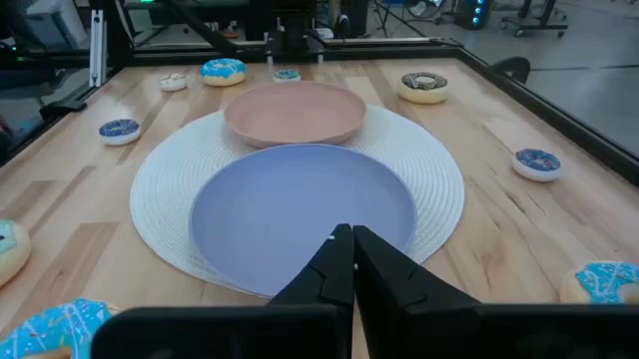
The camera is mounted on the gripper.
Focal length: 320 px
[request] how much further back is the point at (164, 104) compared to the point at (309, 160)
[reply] 6 inches
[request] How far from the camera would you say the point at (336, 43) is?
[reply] 28 inches
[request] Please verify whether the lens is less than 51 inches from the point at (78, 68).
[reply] yes
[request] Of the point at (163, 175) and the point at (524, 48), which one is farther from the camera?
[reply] the point at (524, 48)
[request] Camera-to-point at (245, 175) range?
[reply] 13 inches
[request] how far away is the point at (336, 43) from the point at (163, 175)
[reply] 20 inches
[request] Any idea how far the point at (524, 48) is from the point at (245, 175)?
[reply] 146 inches
